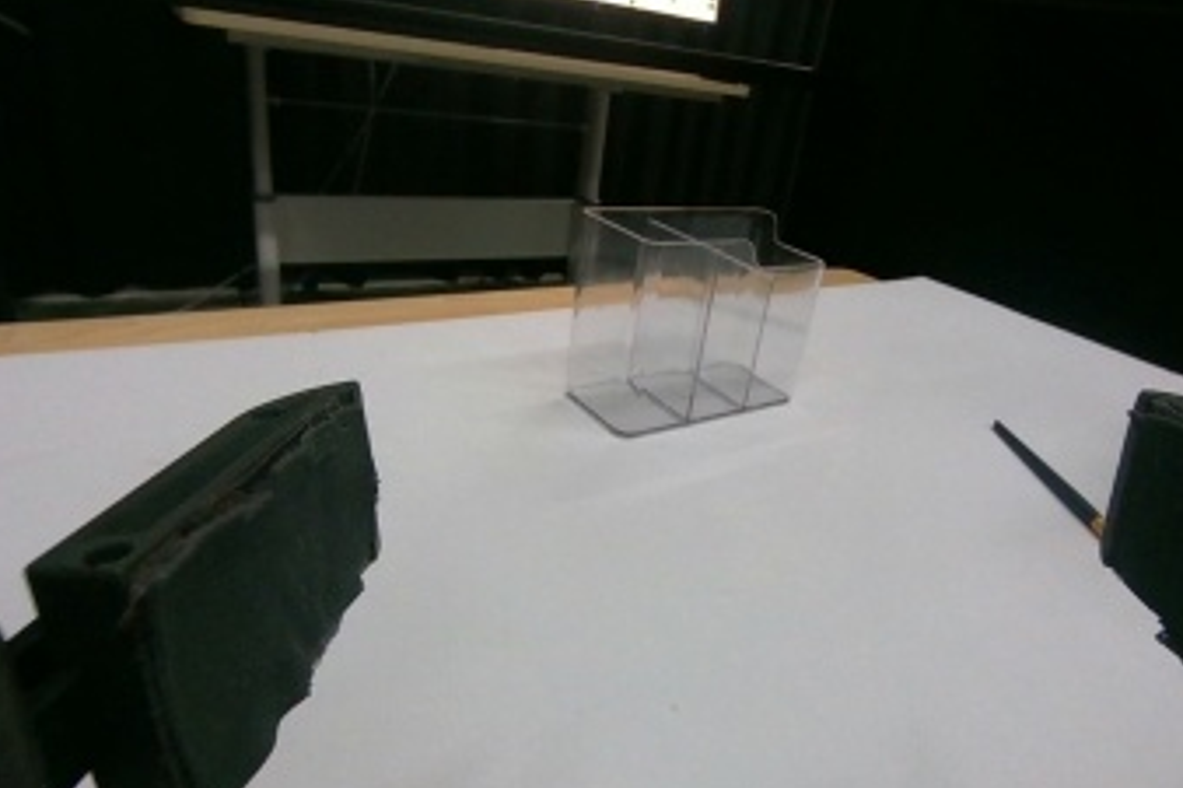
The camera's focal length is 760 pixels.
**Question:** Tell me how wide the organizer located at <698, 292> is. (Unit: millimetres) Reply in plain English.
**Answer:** The organizer located at <698, 292> is roughly 132 millimetres across.

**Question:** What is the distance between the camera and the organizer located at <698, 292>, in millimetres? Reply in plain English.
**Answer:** The organizer located at <698, 292> sits 373 millimetres from the camera.

